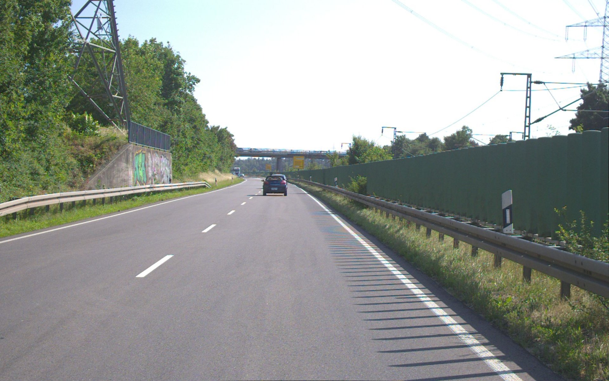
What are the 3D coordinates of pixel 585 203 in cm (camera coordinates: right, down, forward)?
(305, 17, 1170)

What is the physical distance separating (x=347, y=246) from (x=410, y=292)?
8.48m

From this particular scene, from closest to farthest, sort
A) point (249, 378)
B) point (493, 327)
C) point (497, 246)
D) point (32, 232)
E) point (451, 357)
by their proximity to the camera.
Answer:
point (249, 378)
point (451, 357)
point (493, 327)
point (497, 246)
point (32, 232)

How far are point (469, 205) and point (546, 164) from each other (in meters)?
5.95

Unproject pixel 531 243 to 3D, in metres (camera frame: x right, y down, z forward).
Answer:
(2.68, 0.66, 12.72)

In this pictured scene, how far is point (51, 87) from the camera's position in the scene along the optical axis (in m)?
46.0

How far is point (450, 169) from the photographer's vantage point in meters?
21.9

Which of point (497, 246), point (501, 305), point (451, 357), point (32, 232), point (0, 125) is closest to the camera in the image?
point (451, 357)

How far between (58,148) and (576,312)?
3717 cm

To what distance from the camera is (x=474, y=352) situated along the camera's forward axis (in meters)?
9.51

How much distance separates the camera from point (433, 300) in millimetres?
13246

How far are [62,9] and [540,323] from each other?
131 ft

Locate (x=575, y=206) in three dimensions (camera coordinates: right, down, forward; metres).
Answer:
(3.02, 0.22, 12.03)

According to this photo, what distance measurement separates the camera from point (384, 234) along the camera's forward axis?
27009mm

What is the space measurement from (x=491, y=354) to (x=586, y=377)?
3.80ft

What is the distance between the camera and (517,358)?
364 inches

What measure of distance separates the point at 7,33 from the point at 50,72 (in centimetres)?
795

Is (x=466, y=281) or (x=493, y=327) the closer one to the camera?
(x=493, y=327)

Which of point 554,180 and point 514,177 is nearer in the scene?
point 554,180

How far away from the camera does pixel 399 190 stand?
3293cm

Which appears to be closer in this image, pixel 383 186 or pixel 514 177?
pixel 514 177

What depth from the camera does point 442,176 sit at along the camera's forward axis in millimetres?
23225

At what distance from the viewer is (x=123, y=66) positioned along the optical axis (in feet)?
210
